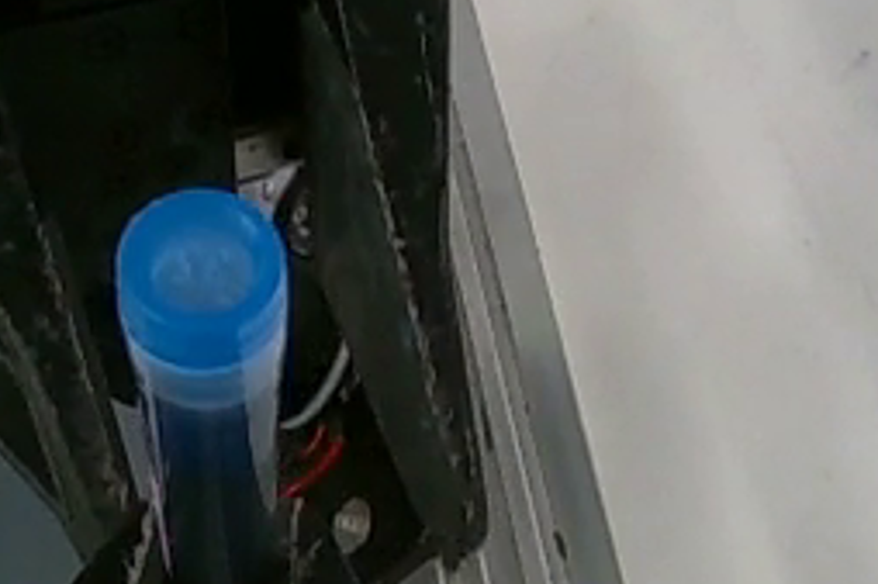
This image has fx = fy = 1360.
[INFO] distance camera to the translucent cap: 9.5 cm
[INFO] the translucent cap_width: 1.2 cm
